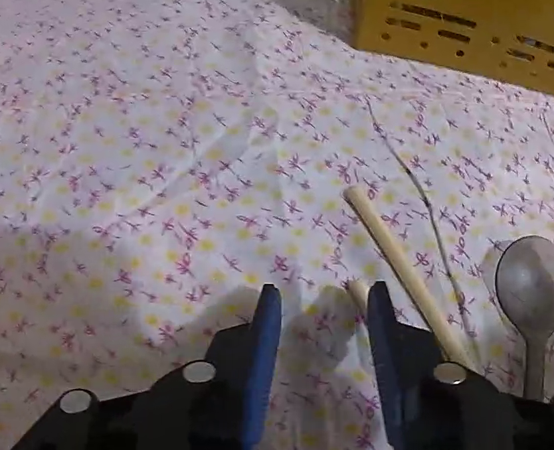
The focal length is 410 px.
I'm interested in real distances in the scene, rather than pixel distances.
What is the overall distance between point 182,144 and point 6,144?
9.0cm

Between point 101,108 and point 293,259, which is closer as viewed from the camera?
point 293,259

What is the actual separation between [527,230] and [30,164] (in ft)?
0.728

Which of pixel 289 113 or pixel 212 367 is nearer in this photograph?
pixel 212 367

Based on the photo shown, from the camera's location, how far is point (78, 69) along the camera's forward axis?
18.8cm

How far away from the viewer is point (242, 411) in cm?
7.4

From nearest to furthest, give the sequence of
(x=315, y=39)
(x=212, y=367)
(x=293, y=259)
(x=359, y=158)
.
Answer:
(x=212, y=367), (x=293, y=259), (x=359, y=158), (x=315, y=39)

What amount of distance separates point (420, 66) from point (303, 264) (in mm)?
142

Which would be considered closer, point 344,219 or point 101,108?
point 344,219

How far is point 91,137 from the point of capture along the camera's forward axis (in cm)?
16.6

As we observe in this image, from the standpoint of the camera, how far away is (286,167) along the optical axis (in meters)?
0.165

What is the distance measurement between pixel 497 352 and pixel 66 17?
0.293 m

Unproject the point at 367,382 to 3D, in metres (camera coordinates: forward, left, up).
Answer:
(0.125, -0.028, -0.052)

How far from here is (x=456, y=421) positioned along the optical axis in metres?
0.066

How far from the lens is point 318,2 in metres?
0.233

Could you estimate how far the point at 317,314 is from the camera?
136 millimetres

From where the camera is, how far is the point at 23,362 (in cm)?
11.9

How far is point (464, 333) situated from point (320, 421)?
6.0 cm

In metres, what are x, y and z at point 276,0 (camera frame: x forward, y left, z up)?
(0.230, 0.003, 0.140)

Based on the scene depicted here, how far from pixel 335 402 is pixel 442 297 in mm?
55

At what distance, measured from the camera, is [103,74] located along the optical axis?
18.7 centimetres

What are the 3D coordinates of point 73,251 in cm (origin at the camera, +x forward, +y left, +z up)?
(14.0, 7.6, -1.1)

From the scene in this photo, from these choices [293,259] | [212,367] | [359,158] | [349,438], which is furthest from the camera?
[359,158]
